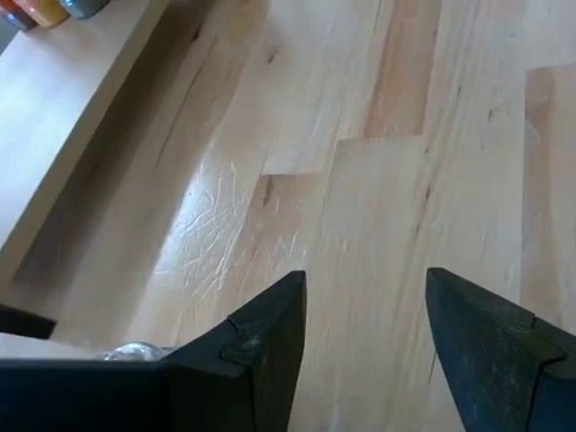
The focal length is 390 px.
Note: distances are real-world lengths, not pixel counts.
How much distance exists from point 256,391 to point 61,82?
0.302 m

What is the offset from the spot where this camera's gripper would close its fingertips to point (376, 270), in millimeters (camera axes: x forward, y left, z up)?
(52, -16, -3)

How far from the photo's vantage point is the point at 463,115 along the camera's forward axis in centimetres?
17.4

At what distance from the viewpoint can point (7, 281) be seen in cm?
22.2

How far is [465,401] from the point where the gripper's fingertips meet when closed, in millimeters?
39

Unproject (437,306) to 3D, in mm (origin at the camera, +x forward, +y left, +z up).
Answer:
(92, -37, -22)

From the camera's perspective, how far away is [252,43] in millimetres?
285

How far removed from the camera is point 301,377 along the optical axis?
0.506ft

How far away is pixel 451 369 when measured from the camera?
0.085 m

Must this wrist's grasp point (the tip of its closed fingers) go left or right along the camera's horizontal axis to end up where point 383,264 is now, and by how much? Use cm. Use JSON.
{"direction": "right", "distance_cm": 1.9}

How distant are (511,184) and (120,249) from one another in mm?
215

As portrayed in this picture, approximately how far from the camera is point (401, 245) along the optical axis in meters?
0.160

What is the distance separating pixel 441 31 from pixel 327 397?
0.633ft

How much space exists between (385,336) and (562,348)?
0.092 meters

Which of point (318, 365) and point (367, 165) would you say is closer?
point (318, 365)

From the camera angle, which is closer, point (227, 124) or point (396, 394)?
point (396, 394)

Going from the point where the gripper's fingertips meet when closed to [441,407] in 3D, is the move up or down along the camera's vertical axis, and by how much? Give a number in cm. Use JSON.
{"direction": "down", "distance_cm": 4.5}

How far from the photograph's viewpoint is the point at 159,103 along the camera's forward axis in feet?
0.996

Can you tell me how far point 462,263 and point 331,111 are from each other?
0.371 feet

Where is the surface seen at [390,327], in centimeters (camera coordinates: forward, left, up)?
(14.6, -4.0, -4.3)

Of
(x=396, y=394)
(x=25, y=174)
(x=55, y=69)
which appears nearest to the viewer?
(x=396, y=394)

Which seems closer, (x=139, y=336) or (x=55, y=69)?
(x=139, y=336)

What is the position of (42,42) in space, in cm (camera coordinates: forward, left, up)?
(34.5, 20.4, 14.5)

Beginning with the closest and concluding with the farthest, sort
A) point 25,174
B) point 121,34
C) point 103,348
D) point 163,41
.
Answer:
point 103,348, point 25,174, point 121,34, point 163,41

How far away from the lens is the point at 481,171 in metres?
0.158

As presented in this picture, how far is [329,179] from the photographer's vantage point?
194mm

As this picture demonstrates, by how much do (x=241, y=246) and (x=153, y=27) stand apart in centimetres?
19.2
